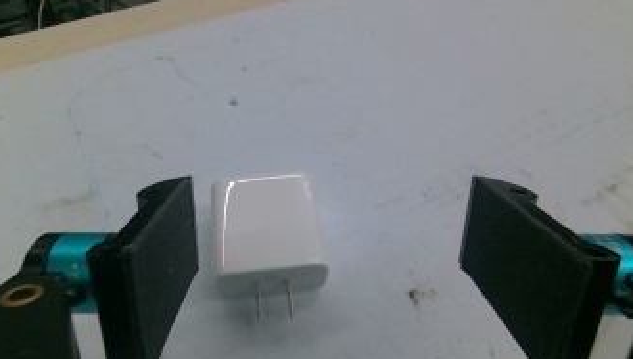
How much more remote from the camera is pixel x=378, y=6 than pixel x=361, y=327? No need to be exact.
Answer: 160 mm.
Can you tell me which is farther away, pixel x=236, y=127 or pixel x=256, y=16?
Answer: Pixel x=256, y=16.
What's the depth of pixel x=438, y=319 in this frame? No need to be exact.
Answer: 183 mm.
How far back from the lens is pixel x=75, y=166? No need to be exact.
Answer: 223 mm.
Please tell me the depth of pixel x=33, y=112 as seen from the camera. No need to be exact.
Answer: 247 mm.
